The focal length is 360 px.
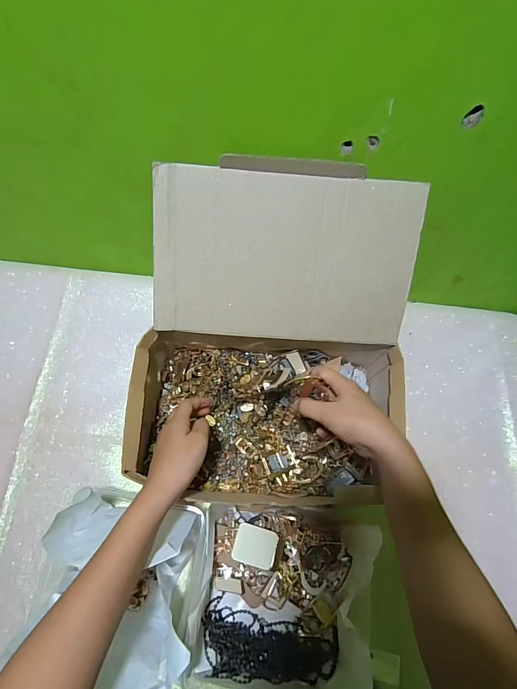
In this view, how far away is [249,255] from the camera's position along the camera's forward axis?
451 millimetres

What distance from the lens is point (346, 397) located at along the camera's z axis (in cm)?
36.2

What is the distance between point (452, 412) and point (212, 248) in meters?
0.428

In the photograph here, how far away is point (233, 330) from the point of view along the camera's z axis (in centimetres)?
47.1

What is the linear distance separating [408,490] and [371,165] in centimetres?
33.4

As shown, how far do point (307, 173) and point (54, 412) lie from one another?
0.466 meters

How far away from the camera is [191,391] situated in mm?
515

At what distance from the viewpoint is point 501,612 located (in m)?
0.260

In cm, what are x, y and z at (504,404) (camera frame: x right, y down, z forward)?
(37.4, 9.3, 54.8)

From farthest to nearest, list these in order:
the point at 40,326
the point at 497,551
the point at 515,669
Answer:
1. the point at 40,326
2. the point at 497,551
3. the point at 515,669

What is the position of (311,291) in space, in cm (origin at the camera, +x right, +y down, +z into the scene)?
(6.6, -6.5, 45.6)

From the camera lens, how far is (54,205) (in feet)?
1.652

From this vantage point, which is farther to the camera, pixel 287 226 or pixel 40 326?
pixel 40 326

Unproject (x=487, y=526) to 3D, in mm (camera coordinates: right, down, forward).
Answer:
(313, 249, 477)

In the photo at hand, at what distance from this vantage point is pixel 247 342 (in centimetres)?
53.0

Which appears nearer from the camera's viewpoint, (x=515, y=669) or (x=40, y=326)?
(x=515, y=669)

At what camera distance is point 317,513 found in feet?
1.471

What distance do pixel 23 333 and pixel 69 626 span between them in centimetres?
44.2

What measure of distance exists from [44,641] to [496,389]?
2.070 feet

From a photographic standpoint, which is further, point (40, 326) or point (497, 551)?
point (40, 326)

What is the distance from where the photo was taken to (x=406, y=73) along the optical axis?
352mm

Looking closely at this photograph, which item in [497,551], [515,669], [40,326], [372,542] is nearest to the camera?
[515,669]

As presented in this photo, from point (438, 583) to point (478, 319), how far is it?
0.470m
